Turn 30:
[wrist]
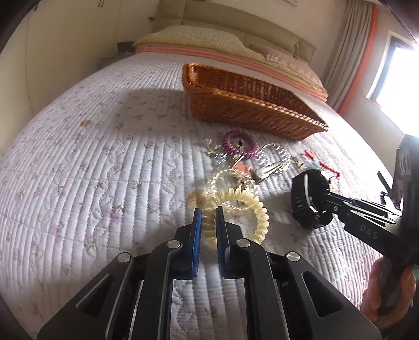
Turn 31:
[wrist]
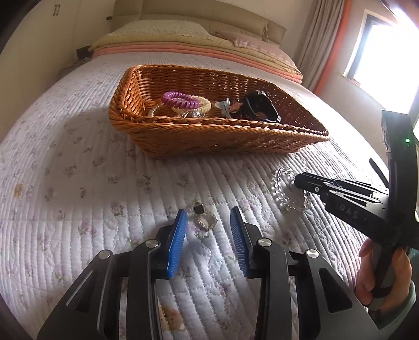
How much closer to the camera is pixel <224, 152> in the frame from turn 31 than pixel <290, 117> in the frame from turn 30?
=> 33 millimetres.
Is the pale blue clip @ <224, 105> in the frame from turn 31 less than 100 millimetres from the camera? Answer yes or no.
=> No.
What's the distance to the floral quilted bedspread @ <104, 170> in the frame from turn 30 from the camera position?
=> 142 millimetres.
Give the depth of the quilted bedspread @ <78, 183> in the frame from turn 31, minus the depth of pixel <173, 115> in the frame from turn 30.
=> -124 millimetres.
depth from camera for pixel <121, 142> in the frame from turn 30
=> 174 millimetres.
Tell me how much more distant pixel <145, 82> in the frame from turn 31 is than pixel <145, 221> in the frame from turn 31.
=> 93 millimetres.
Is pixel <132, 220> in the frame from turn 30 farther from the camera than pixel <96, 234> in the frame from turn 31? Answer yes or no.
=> Yes.
